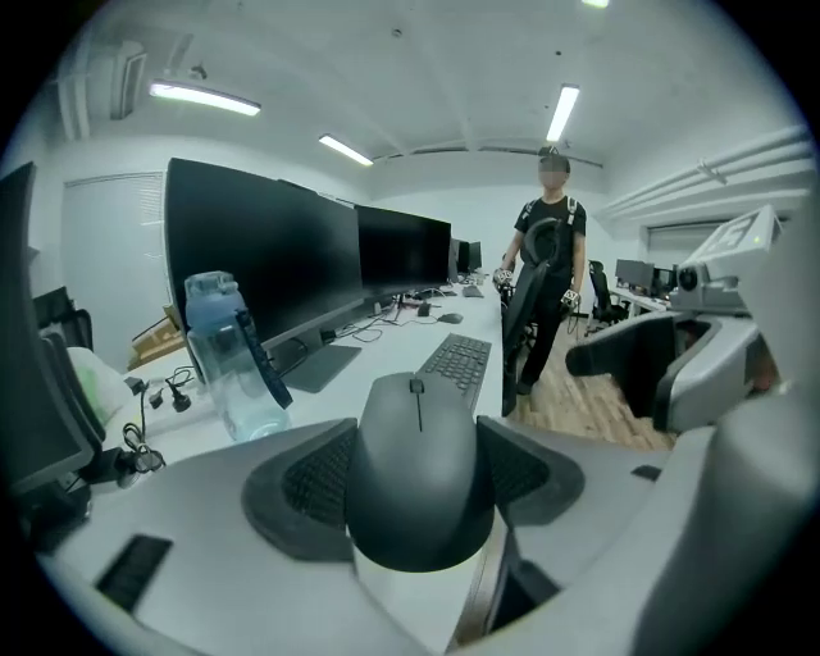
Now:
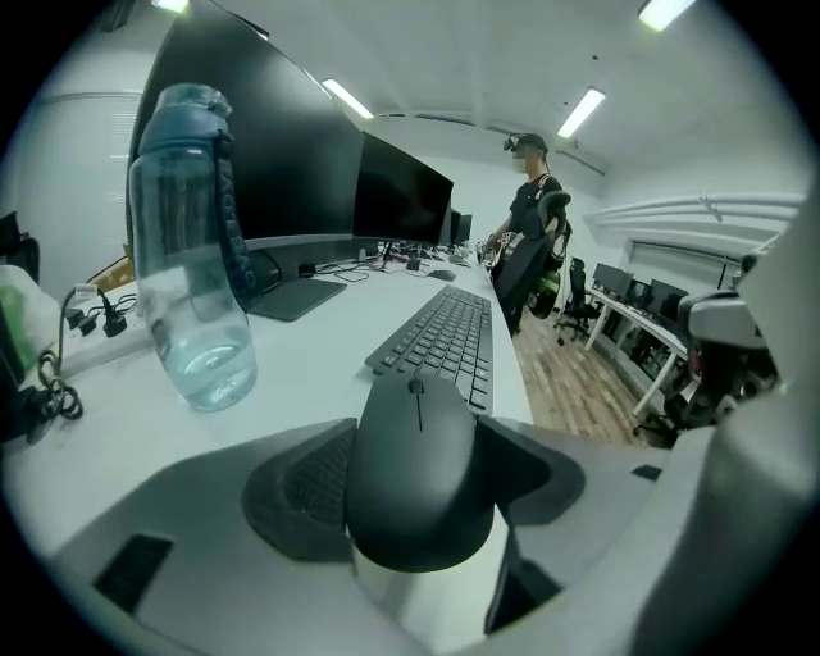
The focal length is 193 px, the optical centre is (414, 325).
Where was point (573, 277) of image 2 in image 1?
[594, 280]
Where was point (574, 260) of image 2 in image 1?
[592, 263]
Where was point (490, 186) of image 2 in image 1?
[492, 207]
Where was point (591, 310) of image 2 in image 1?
[619, 310]
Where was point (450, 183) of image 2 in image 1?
[447, 225]
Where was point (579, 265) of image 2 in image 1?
[598, 267]
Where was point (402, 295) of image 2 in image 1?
[412, 347]
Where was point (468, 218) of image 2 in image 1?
[477, 245]
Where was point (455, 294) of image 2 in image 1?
[458, 340]
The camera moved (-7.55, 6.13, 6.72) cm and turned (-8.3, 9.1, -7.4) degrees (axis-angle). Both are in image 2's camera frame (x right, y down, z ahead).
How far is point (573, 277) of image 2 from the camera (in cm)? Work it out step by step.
Match in image 1: (594, 280)
Lens distortion: too large to triangulate
Depth by eye ~ 219.5 cm
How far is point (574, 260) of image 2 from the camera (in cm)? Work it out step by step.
Match in image 1: (592, 263)
Lens distortion: too large to triangulate
Depth by eye ~ 216.3 cm
